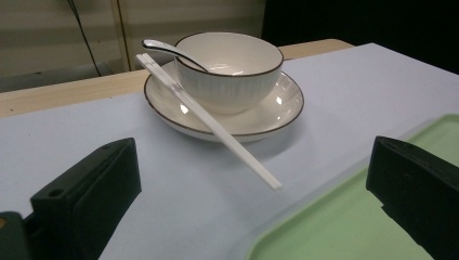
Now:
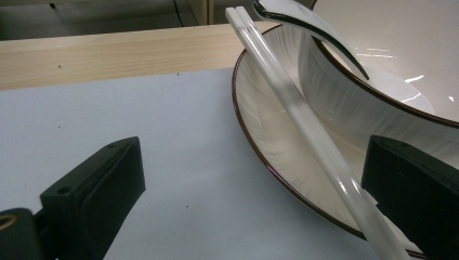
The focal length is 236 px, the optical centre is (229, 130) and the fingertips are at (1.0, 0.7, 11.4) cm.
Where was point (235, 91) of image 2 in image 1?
[146, 92]
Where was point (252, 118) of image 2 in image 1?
[160, 107]
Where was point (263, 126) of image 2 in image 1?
[168, 111]
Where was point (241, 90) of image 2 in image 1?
[151, 94]
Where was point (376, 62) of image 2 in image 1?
[220, 70]
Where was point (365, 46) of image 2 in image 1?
[213, 63]
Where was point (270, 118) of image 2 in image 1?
[170, 107]
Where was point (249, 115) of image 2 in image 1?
[158, 105]
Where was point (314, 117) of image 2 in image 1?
[188, 95]
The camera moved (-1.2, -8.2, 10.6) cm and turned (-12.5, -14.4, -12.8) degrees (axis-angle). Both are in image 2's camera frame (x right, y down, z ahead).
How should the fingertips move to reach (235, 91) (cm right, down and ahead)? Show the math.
Same point in image 1: (146, 92)
Lens distortion: small
Corrected for the turn = (146, 92) rotated by (12.5, 14.4, 12.8) degrees = (221, 28)
Parallax in y = 28 - 91 = -63 px
Pixels from centre = 28 - 130 = -102 px
Depth = (focal length × move down - pixels from centre × move ahead) / parallax = (236 × (-8.2) - (-102) × 10.6) / (-63) = (-1935.2 - (-1081.2)) / (-63) = -854 / (-63) = 13.6 cm
Right of the camera = (x - centre x) × depth / focal length = (235 - 229) × 13.6 / 236 = 0.3 cm
Down from the camera = (y - centre y) × depth / focal length = (91 - 130) × 13.6 / 236 = -2.2 cm
Offset = (right, down, depth) - fingertips = (0.3, -2.2, 13.6) - (1.0, 0.7, 11.4) = (-0.7, -2.9, 2.2) cm
Would closing now pinch that exact spot? no
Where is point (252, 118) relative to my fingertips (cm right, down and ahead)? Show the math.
Same point in image 1: (160, 107)
Lens distortion: small
Corrected for the turn = (160, 107) rotated by (12.5, 14.4, 12.8) degrees = (232, 47)
Parallax in y = 47 - 118 = -71 px
Pixels from centre = 47 - 130 = -83 px
Depth = (focal length × move down - pixels from centre × move ahead) / parallax = (236 × (-8.2) - (-83) × 10.6) / (-71) = (-1935.2 - (-879.8)) / (-71) = -1055.4 / (-71) = 14.9 cm
Right of the camera = (x - centre x) × depth / focal length = (252 - 229) × 14.9 / 236 = 1.5 cm
Down from the camera = (y - centre y) × depth / focal length = (118 - 130) × 14.9 / 236 = -0.8 cm
Offset = (right, down, depth) - fingertips = (1.5, -0.8, 14.9) - (1.0, 0.7, 11.4) = (0.5, -1.5, 3.5) cm
Would closing now pinch that exact spot? no
